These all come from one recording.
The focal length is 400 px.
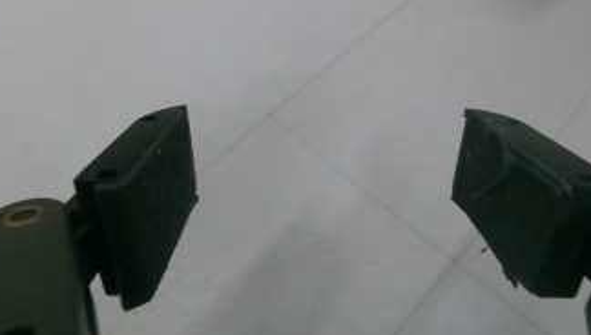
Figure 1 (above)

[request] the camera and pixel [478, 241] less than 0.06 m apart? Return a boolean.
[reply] false
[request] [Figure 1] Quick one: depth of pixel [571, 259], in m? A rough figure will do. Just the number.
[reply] 0.08
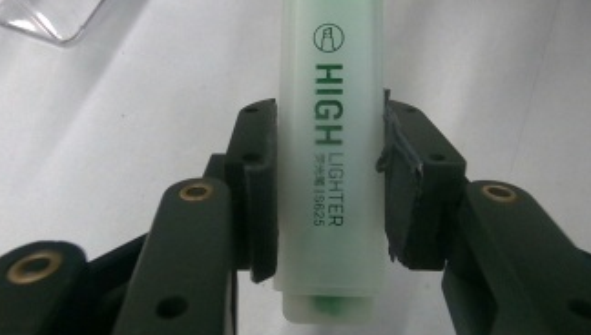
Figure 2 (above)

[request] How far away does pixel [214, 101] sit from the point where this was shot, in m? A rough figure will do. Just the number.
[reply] 0.18
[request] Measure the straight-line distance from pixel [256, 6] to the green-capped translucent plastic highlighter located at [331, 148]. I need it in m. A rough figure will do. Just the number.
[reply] 0.14
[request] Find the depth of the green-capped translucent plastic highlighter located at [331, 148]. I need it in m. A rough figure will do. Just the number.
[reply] 0.08
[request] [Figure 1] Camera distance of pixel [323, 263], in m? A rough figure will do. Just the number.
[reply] 0.14
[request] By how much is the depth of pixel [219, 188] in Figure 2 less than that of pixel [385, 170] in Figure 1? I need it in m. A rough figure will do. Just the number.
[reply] 0.08
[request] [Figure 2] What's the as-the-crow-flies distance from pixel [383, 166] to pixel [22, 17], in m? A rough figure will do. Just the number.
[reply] 0.22
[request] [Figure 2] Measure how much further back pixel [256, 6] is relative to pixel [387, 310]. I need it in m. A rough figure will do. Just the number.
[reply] 0.06
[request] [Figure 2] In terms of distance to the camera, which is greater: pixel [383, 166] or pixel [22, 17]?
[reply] pixel [22, 17]
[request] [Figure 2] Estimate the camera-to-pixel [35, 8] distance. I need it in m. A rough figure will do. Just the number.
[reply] 0.21
